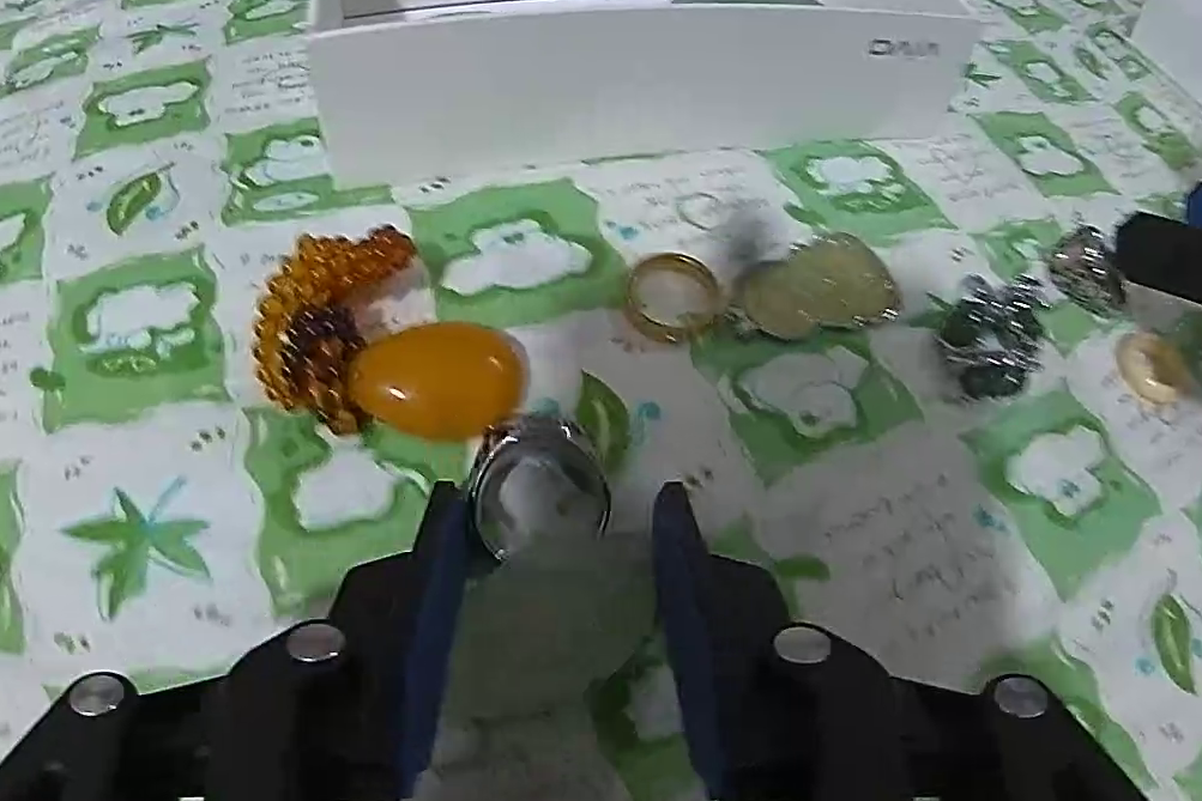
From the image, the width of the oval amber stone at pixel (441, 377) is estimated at 2.3 centimeters.
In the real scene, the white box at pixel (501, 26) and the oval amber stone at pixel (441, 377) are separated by 7.9 centimeters, point to point.
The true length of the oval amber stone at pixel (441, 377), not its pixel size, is 3.3 centimeters.
